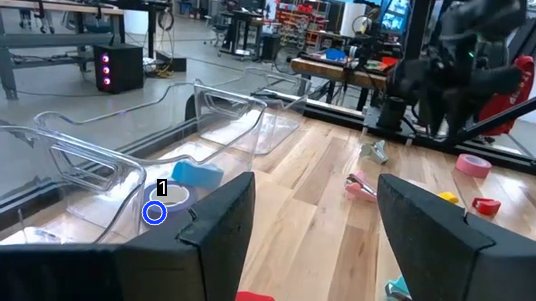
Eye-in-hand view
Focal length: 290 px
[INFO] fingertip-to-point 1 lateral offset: left: 0.158 m
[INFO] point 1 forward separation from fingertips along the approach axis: 0.170 m
